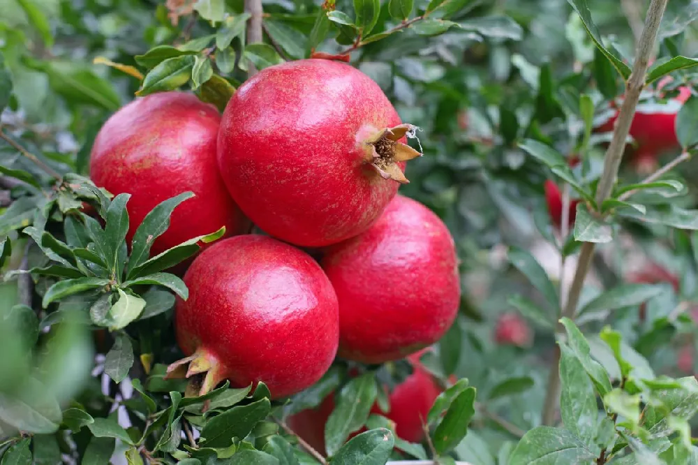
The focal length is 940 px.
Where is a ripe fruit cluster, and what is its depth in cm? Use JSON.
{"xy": [296, 199], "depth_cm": 42.4}
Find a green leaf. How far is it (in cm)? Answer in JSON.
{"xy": [577, 397], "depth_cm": 42.8}
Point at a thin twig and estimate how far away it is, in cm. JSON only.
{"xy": [387, 32], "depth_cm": 46.7}
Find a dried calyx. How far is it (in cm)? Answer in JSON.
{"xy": [391, 151], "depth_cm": 43.2}
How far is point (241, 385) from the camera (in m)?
0.437
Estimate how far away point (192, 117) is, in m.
0.458
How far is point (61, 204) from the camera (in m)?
0.444
